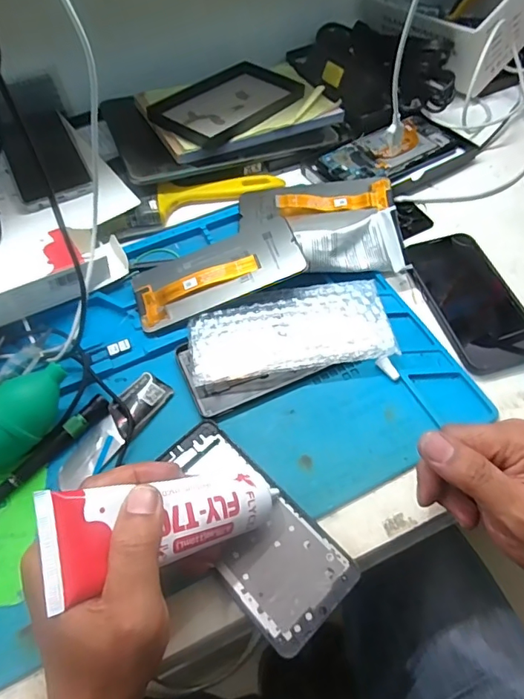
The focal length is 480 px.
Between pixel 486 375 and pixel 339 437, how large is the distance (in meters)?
0.14

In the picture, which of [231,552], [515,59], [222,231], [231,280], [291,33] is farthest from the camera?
[291,33]

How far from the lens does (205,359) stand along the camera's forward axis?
0.41 m

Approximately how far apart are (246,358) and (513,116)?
1.615 ft

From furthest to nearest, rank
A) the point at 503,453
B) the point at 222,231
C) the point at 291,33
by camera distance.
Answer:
1. the point at 291,33
2. the point at 222,231
3. the point at 503,453

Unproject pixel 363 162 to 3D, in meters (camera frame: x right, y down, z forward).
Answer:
(0.114, -0.210, 0.539)

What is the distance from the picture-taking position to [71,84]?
0.57 metres

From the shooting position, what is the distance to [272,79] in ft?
1.99

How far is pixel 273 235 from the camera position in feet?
1.46

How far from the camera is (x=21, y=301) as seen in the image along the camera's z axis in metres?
0.41

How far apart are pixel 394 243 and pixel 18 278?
0.33 m

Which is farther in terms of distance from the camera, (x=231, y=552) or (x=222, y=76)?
(x=222, y=76)

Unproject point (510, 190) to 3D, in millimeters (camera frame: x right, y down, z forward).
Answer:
(277, -178, 535)

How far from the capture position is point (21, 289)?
406mm

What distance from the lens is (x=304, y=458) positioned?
369mm

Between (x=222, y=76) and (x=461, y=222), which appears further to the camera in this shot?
(x=222, y=76)

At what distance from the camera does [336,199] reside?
0.49 metres

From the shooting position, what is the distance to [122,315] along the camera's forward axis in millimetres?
444

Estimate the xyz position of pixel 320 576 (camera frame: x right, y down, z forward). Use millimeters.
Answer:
(39, 151, 318)

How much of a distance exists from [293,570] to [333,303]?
0.730 feet

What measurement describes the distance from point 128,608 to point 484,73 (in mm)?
699

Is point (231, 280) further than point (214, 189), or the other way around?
point (214, 189)

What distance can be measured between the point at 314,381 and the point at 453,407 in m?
0.11
